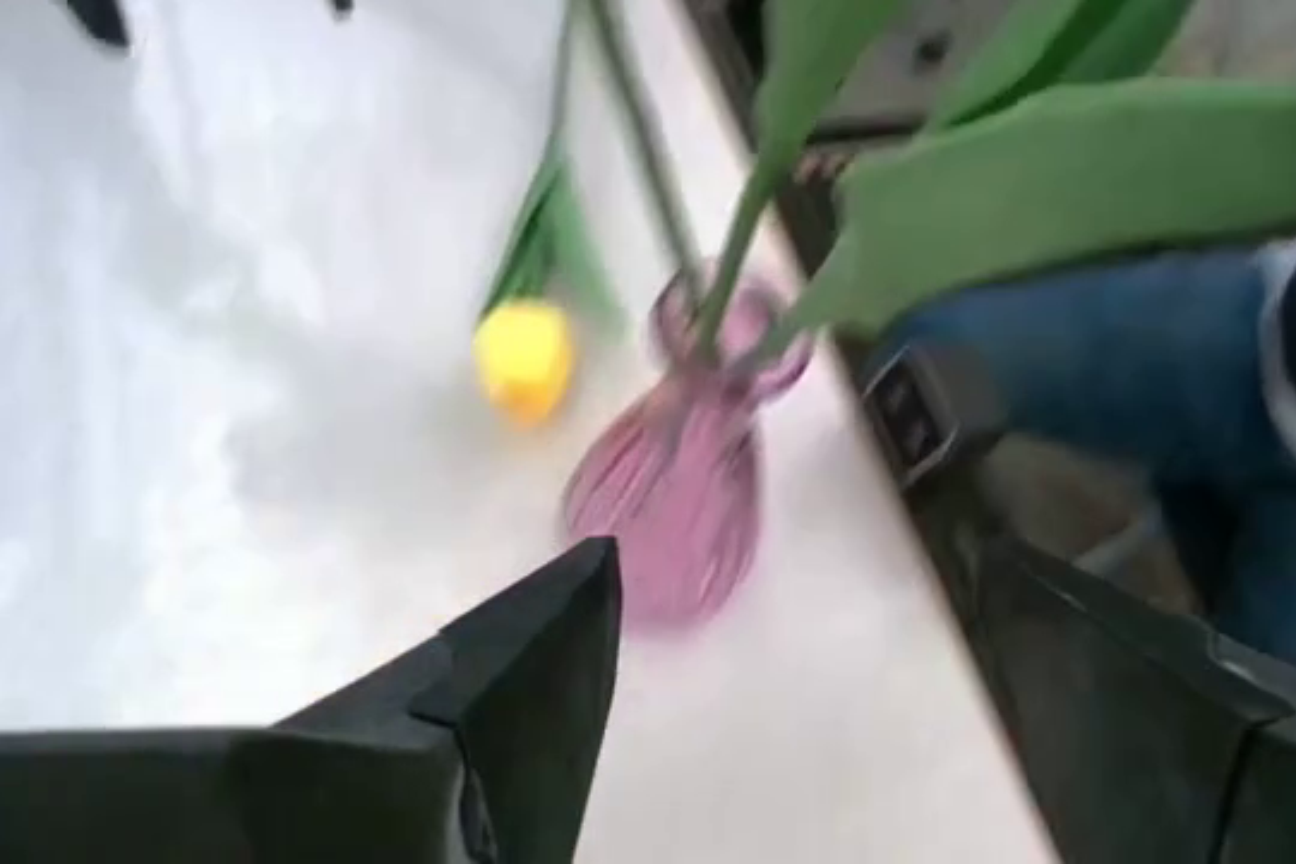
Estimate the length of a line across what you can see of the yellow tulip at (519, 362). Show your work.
Actual span ≈ 3.4 cm
Edge pixels: (476, 362), (572, 362)
Apparent span = 572 - 476 = 96 px
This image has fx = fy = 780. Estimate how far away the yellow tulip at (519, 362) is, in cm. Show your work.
Depth = focal length × actual span / apparent span = 780 × 3.4 / 96 = 27.6 cm
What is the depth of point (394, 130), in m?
0.346
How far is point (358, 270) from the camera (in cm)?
31.4
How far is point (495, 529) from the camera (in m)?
0.285
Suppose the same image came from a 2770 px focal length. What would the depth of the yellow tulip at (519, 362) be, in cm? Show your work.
Depth = focal length × actual span / apparent span = 2770 × 3.4 / 96 = 98.1 cm
